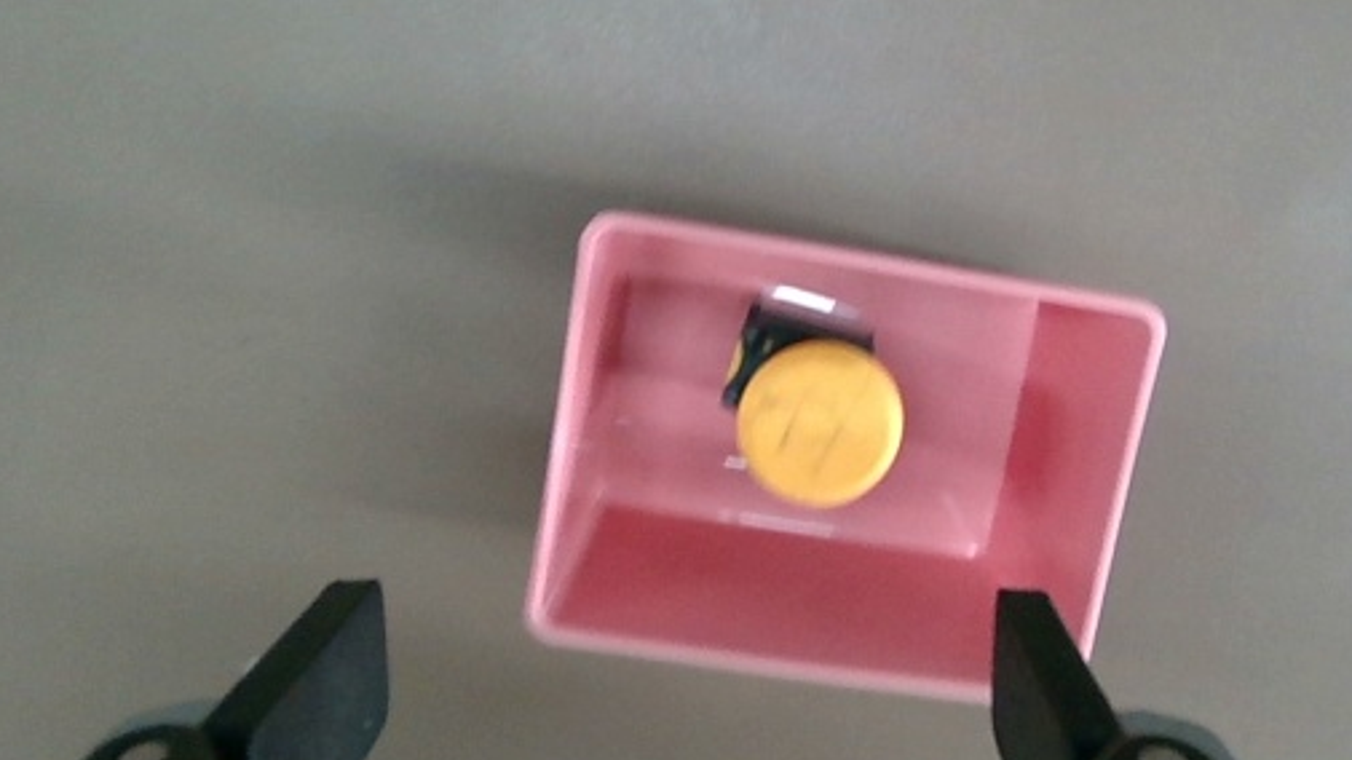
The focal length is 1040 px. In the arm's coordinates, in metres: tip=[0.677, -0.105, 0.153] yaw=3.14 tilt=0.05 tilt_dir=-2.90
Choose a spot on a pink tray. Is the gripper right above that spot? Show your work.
Pink tray: at (788, 576)
Where the gripper would land: (700, 382)
Error right in the picture ≈ 0.025 m
Error up in the picture ≈ -0.055 m
Picture right, in the arm's axes = (cos(yaw), sin(yaw)) = (cos(3.14), sin(3.14)) = (-1.000, 0.002)
Picture up, in the arm's axes = (-sin(yaw), cos(yaw)) = (-0.002, -1.000)
Move = error right · picture right + error up · picture up = 0.025 · (-1.000, 0.002) + (-0.055) · (-0.002, -1.000) = (-0.025, 0.055) m
New position = tip + move = (0.677, -0.105) + (-0.025, 0.055) = (0.652, -0.050) m
Length of the move = √((-0.025)² + 0.055²) = 0.060 m
Lined up (within 0.02 m)? 0.060 ≥ 0.02, so no
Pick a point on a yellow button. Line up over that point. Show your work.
Yellow button: at (815, 424)
Where the gripper would land: (700, 382)
Error right in the picture ≈ 0.027 m
Error up in the picture ≈ 0.009 m, ignoring height (the point only appears below the landing spot because of the viewpoint)
Picture right, in the arm's axes = (cos(yaw), sin(yaw)) = (cos(3.14), sin(3.14)) = (-1.000, 0.002)
Picture up, in the arm's axes = (-sin(yaw), cos(yaw)) = (-0.002, -1.000)
Move = error right · picture right + error up · picture up = 0.027 · (-1.000, 0.002) + 0.009 · (-0.002, -1.000) = (-0.027, -0.009) m
New position = tip + move = (0.677, -0.105) + (-0.027, -0.009) = (0.650, -0.114) m
Length of the move = √((-0.027)² + (-0.009)²) = 0.028 m
Already lined up (within 0.02 m)? 0.028 ≥ 0.02, so no
